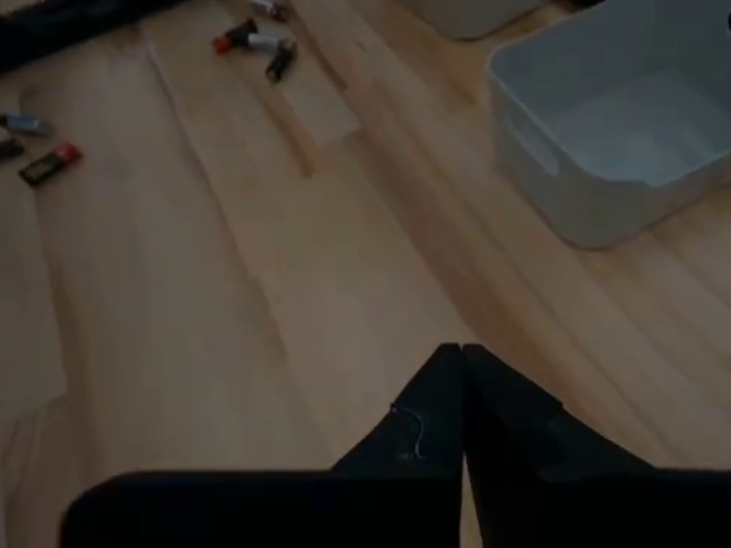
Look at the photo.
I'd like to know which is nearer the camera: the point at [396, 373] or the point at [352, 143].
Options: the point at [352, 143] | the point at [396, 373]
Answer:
the point at [396, 373]
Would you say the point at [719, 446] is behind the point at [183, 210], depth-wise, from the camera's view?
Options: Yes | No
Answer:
No
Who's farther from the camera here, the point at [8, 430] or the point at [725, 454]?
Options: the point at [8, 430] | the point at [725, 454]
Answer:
the point at [8, 430]
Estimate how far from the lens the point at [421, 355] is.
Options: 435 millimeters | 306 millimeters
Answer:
306 millimeters
